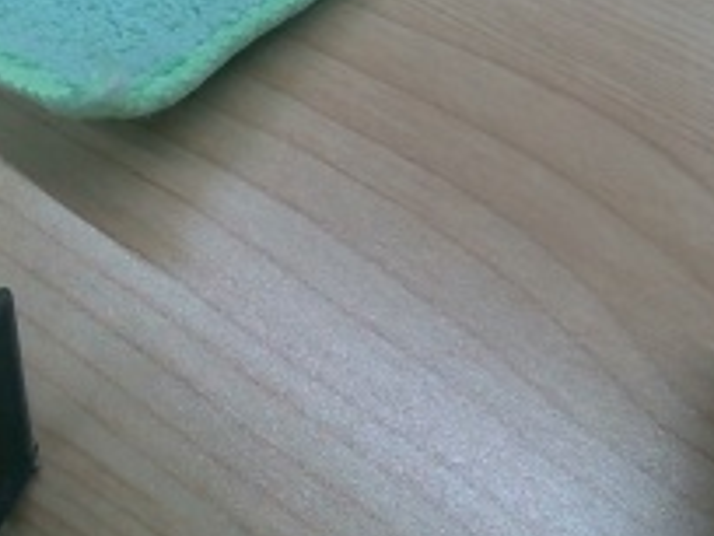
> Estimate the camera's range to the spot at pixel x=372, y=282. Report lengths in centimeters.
Roughly 11 centimeters
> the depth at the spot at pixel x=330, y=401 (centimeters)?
Roughly 10 centimeters
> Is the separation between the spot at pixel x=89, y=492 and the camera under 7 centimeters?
No
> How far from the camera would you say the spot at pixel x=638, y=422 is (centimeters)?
Roughly 10 centimeters
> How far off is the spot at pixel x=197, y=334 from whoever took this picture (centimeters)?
Roughly 10 centimeters
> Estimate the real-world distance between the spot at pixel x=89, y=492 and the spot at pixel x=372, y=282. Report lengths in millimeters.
Roughly 47 millimeters
